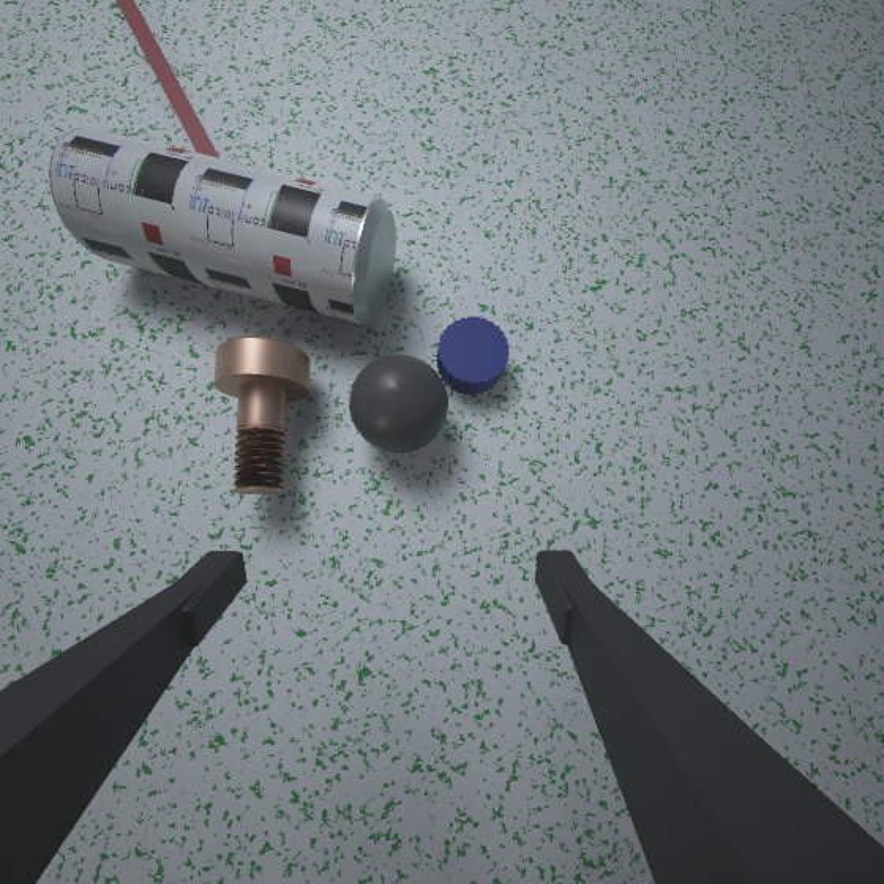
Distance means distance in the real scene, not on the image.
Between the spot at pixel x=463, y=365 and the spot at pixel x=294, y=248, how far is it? 3.3 inches
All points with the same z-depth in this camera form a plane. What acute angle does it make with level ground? 12 deg
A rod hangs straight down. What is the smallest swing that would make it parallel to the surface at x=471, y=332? 90 deg
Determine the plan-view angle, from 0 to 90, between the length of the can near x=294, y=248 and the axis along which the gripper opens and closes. 14 deg
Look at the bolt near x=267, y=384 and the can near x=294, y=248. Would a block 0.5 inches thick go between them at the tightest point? yes
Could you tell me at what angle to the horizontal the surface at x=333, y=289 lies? 64 deg
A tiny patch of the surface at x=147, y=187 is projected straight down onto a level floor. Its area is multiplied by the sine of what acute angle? 73 deg
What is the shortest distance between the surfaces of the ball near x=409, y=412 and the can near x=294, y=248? 0.9 inches
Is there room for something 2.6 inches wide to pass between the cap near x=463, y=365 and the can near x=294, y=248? no
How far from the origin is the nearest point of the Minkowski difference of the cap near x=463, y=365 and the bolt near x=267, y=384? 2.3 inches
